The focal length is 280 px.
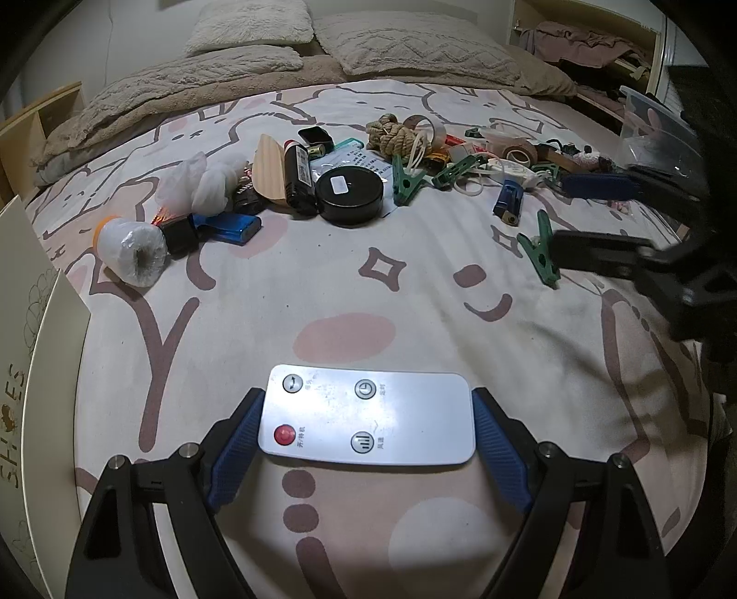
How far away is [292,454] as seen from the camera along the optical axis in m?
0.10

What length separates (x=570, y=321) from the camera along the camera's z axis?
0.14 m

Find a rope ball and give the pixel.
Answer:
[392,134]

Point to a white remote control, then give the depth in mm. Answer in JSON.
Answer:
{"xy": [365, 414], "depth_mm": 104}

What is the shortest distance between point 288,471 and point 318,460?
0.01m

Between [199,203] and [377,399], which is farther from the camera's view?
[199,203]

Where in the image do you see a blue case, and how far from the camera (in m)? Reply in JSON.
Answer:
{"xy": [230, 226], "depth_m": 0.177}

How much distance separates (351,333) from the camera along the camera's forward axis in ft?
0.44

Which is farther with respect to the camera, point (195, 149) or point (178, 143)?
point (178, 143)

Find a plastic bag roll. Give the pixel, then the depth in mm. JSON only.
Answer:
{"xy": [131, 251], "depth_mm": 136}

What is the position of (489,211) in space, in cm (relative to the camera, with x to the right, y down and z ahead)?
(10.1, -8.6, 20.4)

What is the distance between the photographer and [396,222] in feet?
0.61

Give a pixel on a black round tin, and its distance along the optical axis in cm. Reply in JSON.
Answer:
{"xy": [349, 196], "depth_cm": 17.8}

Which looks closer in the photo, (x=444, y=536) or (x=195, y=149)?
(x=444, y=536)

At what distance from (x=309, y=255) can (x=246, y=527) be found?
0.486 ft

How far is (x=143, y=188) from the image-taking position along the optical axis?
253 mm

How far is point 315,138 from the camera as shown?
0.23m

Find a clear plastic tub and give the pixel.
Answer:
(653, 124)

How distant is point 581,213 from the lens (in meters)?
0.22

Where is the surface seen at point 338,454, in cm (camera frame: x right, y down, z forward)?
(-1.0, 5.1, 9.5)

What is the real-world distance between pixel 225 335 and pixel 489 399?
0.13 metres

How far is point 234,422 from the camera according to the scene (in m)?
0.09

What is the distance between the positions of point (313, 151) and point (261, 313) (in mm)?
170
